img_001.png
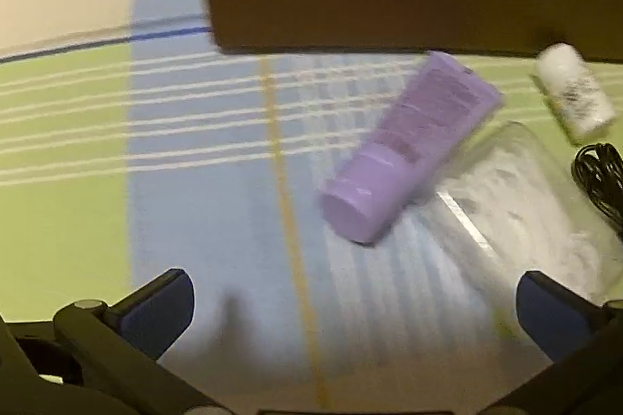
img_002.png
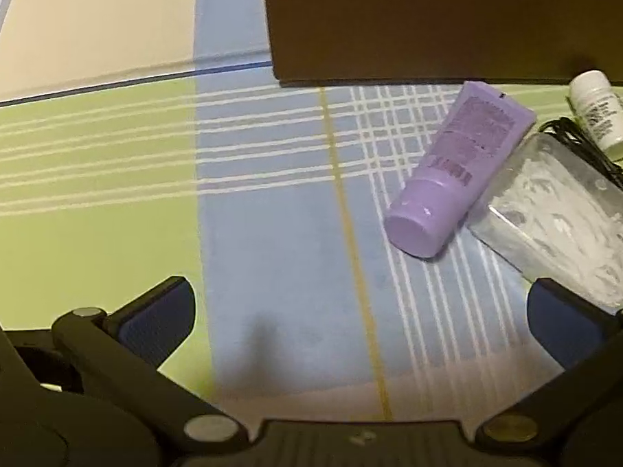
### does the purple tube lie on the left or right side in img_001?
right

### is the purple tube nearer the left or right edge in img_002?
right

